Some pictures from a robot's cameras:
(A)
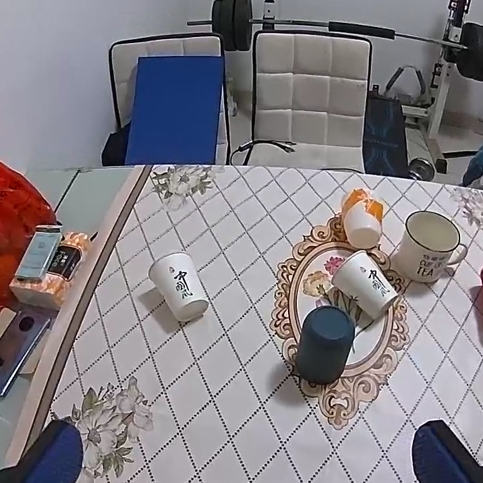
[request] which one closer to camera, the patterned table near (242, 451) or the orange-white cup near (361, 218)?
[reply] the patterned table
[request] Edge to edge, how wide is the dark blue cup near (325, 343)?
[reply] 6.5 cm
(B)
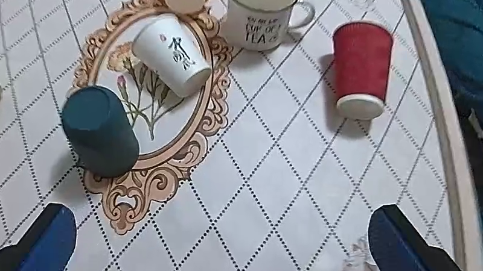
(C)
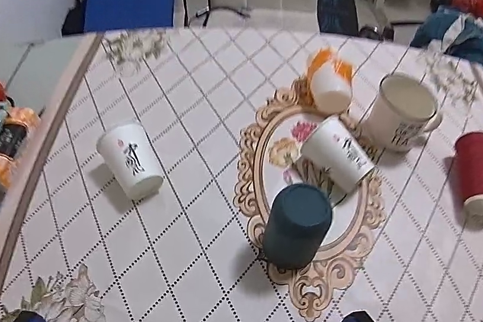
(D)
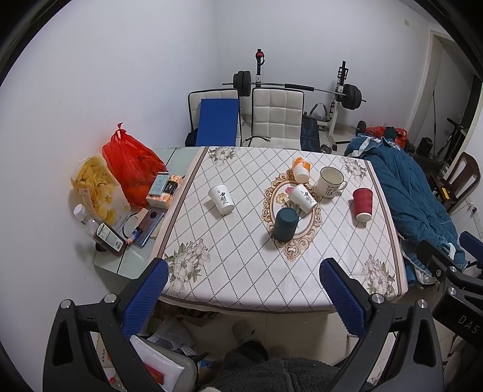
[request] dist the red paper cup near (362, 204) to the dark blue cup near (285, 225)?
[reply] 31.7 cm
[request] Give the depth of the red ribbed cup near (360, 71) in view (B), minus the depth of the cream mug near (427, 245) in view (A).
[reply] -16.2 cm
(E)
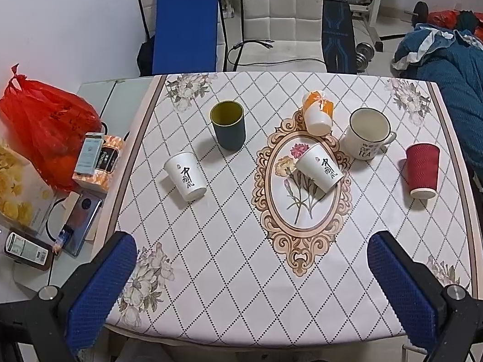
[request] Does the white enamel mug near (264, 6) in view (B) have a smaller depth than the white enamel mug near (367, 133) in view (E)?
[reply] yes
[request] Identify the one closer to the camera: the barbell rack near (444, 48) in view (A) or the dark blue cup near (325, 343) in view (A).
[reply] the dark blue cup
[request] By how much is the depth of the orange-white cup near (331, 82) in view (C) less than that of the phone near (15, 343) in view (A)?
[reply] 10.3 cm
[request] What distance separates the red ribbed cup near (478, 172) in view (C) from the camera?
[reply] 39.9 cm
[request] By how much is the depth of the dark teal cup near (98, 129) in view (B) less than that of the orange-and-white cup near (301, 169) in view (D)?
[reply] 33.7 cm
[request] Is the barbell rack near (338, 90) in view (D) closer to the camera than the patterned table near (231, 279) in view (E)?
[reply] no
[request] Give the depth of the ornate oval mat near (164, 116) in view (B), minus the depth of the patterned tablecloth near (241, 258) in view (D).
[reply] -7.8 cm
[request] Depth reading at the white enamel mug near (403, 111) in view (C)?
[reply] 42.5 cm
